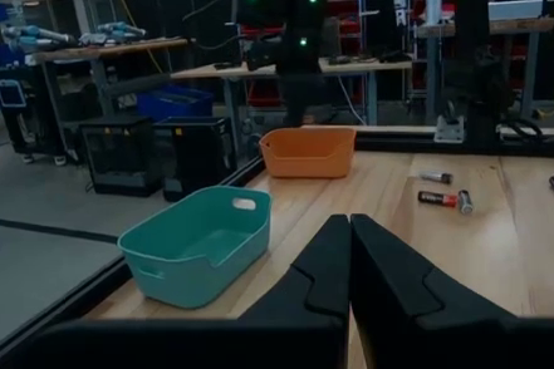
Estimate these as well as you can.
Question: Grasp planning: width of the teal bin seen at (176, 272)? Round it.
Answer: 16 cm, roughly.

Question: Which is the far one, the teal bin seen at (176, 272) or the battery seen at (430, 197)?
Answer: It's the battery.

Question: Using depth, how far is the battery seen at (430, 197) from the teal bin seen at (176, 272)? Round it.
Answer: Straight line: 34 cm.

